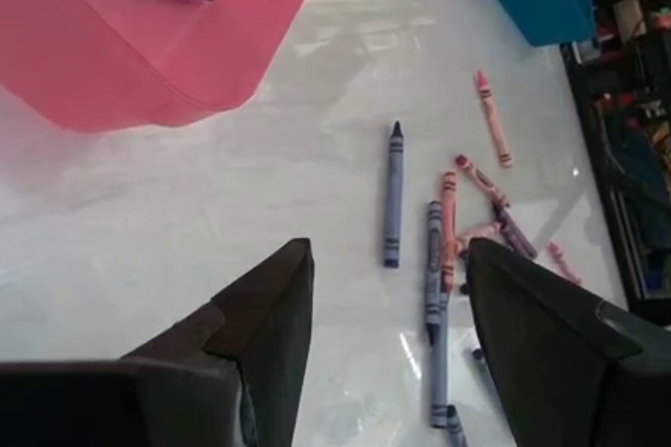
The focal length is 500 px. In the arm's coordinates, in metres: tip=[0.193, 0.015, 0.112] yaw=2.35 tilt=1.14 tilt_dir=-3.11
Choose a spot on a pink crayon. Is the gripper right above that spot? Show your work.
Pink crayon: at (484, 89)
Going straight down, the gripper lands at: (118, 298)
Error right in the image ≈ 0.309 m
Error up in the image ≈ 0.226 m
Image right, in the arm's axes = (cos(yaw), sin(yaw)) = (cos(2.35), sin(2.35)) = (-0.703, 0.711)
Image up, in the arm's axes = (-sin(yaw), cos(yaw)) = (-0.711, -0.703)
Move = error right * image right + error up * image up = 0.309 * (-0.703, 0.711) + 0.226 * (-0.711, -0.703) = (-0.378, 0.061) m
Goal = tip + move = (0.193, 0.015) + (-0.378, 0.061) = (-0.185, 0.076) m
Distance to move = sqrt((-0.378)^2 + 0.061^2) = 0.383 m
Lined up (within 0.02 m)? 0.383 >= 0.02, so no
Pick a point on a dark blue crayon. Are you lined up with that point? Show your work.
Dark blue crayon: at (395, 147)
Going straight down, the gripper lands at: (118, 298)
Error right in the image ≈ 0.155 m
Error up in the image ≈ 0.110 m
Image right, in the arm's axes = (cos(yaw), sin(yaw)) = (cos(2.35), sin(2.35)) = (-0.703, 0.711)
Image up, in the arm's axes = (-sin(yaw), cos(yaw)) = (-0.711, -0.703)
Move = error right * image right + error up * image up = 0.155 * (-0.703, 0.711) + 0.110 * (-0.711, -0.703) = (-0.187, 0.033) m
Goal = tip + move = (0.193, 0.015) + (-0.187, 0.033) = (0.006, 0.048) m
Distance to move = sqrt((-0.187)^2 + 0.033^2) = 0.190 m
Lined up (within 0.02 m)? 0.190 >= 0.02, so no
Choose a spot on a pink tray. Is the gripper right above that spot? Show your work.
Pink tray: at (121, 57)
Going straight down, the gripper lands at: (118, 298)
Error right in the image ≈ -0.048 m
Error up in the image ≈ 0.043 m
Image right, in the arm's axes = (cos(yaw), sin(yaw)) = (cos(2.35), sin(2.35)) = (-0.703, 0.711)
Image up, in the arm's axes = (-sin(yaw), cos(yaw)) = (-0.711, -0.703)
Move = error right * image right + error up * image up = -0.048 * (-0.703, 0.711) + 0.043 * (-0.711, -0.703) = (0.003, -0.064) m
Goal = tip + move = (0.193, 0.015) + (0.003, -0.064) = (0.196, -0.049) m
Distance to move = sqrt(0.003^2 + (-0.064)^2) = 0.064 m
Lined up (within 0.02 m)? 0.064 >= 0.02, so no
